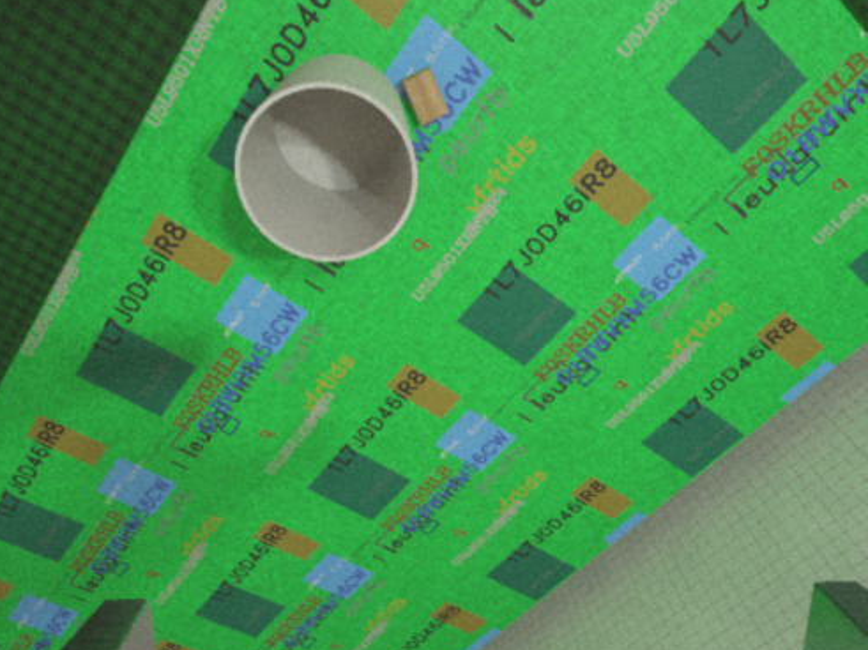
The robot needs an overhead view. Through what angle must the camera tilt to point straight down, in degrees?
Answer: 30
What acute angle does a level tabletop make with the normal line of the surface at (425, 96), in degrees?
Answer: 90
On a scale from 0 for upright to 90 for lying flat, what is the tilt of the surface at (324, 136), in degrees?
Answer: 90
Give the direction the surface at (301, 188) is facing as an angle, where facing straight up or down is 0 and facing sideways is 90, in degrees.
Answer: 88
